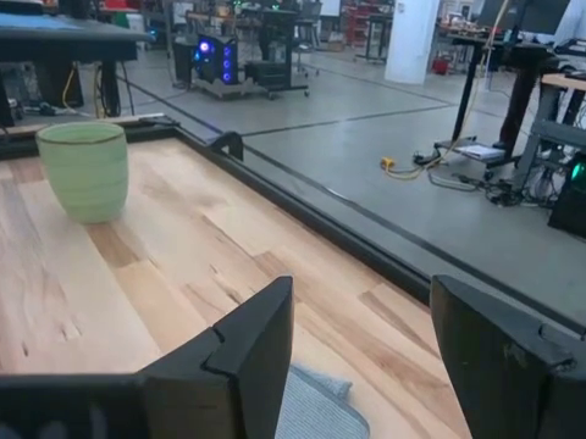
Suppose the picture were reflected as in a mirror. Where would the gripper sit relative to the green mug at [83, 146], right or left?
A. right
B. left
B.
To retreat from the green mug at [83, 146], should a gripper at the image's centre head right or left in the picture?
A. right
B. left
A.
